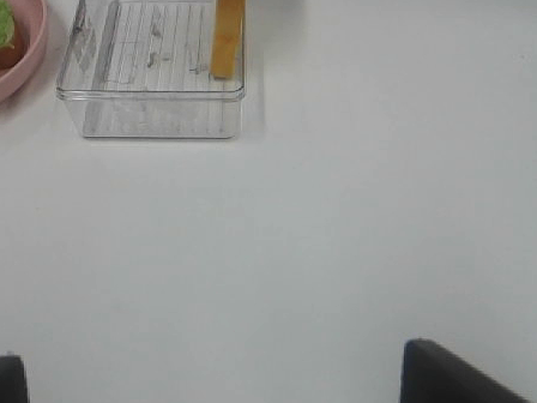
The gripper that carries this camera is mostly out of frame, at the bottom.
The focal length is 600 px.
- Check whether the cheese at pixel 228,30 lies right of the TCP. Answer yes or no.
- Yes
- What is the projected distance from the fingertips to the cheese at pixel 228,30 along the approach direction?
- 14.4 inches
